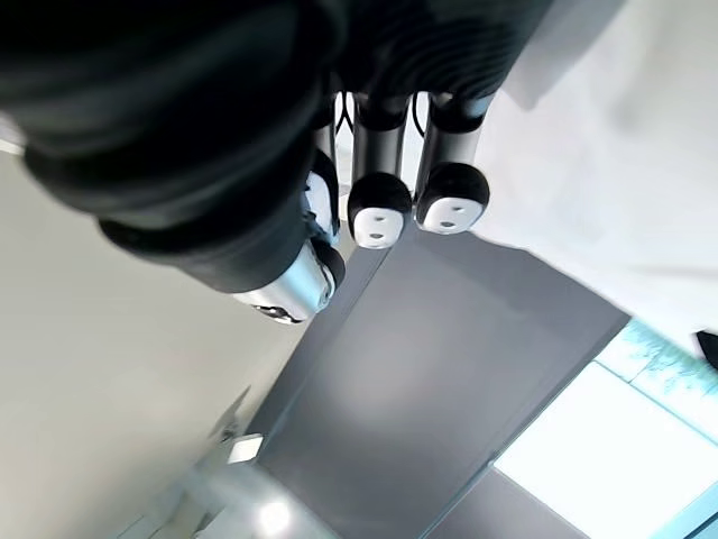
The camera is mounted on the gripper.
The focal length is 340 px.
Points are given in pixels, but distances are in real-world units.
Straight-line distance, pixel [75, 126] to pixel [606, 19]: 21.7 centimetres.
The 3D distance between pixel [405, 253] and pixel [498, 427] comes to 92.9 centimetres.
The distance of pixel [361, 362] from pixel [517, 28] is about 159.7 centimetres.
Pixel [460, 146] sits 11.8 centimetres from the camera.
Seen from the camera, of pixel [361, 362] and pixel [517, 28] the further one is pixel [361, 362].
The camera sees pixel [606, 19] at a depth of 15.5 centimetres.
